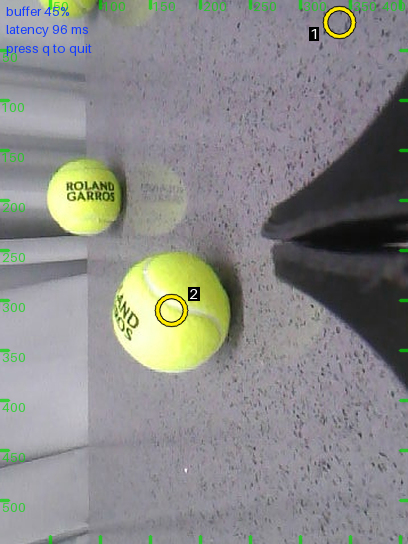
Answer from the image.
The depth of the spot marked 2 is 30 cm.
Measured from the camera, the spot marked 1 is 24 cm away.
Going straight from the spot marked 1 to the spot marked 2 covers 16 cm.
